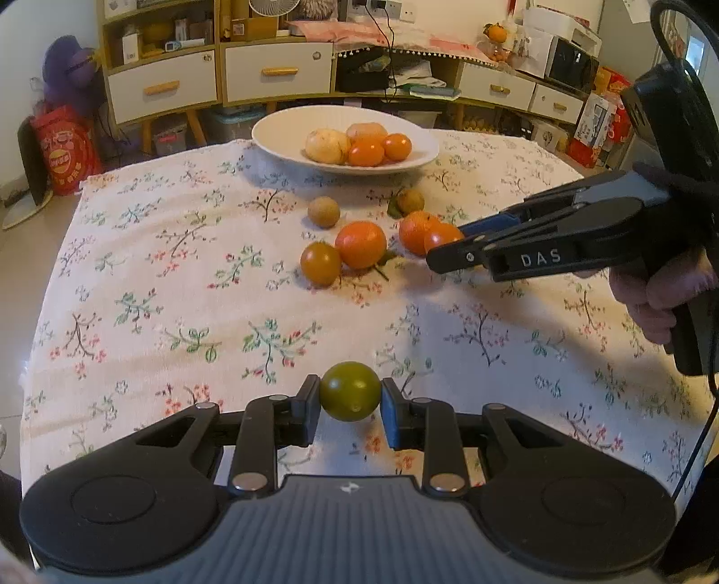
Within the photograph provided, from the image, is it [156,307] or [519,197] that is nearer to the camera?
[156,307]

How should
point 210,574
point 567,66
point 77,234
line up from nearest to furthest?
point 210,574 → point 77,234 → point 567,66

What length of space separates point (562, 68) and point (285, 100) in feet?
4.500

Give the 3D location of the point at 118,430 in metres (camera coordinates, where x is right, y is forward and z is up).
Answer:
(-0.133, 0.150, -0.071)

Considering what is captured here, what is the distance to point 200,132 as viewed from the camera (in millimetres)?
984

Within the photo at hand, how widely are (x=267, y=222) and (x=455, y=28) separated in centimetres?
161.9

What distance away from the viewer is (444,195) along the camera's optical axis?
336 mm

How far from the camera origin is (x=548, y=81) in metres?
1.187

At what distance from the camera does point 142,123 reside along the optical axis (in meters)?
0.856

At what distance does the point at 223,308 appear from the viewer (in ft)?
0.712

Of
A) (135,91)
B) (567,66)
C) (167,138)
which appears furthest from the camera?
(567,66)

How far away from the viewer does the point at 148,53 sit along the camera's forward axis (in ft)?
2.283

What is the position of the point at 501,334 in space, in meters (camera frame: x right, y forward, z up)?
(0.110, 0.225, -0.019)

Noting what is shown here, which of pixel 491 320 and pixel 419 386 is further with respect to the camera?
pixel 491 320

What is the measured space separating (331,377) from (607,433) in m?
0.199

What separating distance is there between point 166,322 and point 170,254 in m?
0.071

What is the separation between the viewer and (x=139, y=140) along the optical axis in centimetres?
91.1

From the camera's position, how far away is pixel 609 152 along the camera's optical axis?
152.5 centimetres

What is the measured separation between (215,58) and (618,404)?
47.91 inches

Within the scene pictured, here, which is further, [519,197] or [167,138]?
[167,138]

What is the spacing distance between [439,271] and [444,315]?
35mm

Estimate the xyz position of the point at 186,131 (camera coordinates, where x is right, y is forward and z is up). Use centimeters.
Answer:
(-58.9, 98.9, 63.9)

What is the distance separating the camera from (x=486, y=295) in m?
0.249
